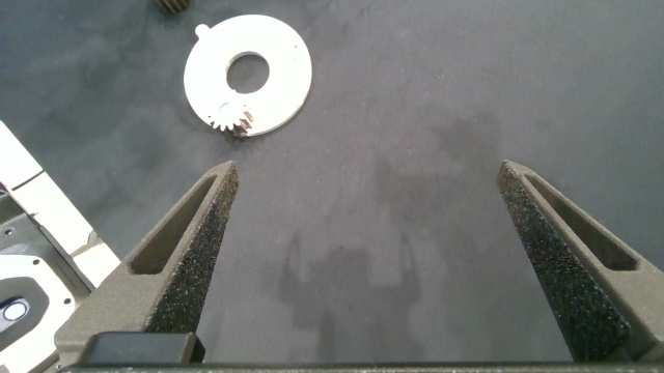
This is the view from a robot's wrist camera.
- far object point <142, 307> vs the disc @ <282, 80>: the disc @ <282, 80>
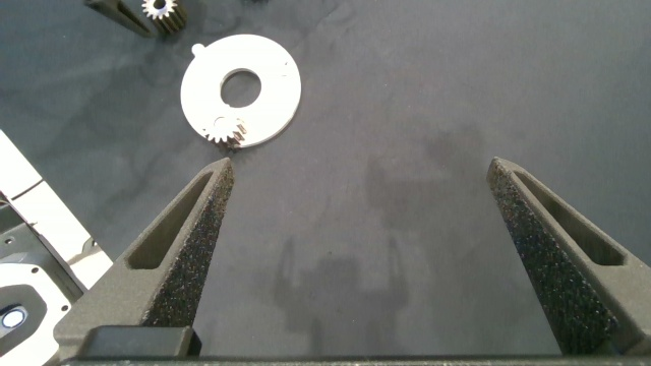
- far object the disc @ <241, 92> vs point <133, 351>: the disc @ <241, 92>
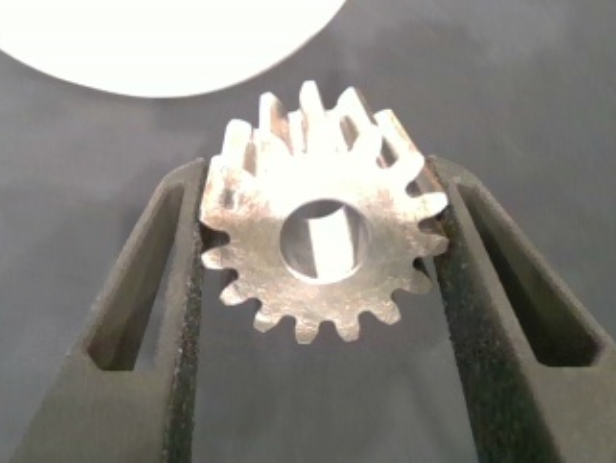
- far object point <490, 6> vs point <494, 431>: point <490, 6>
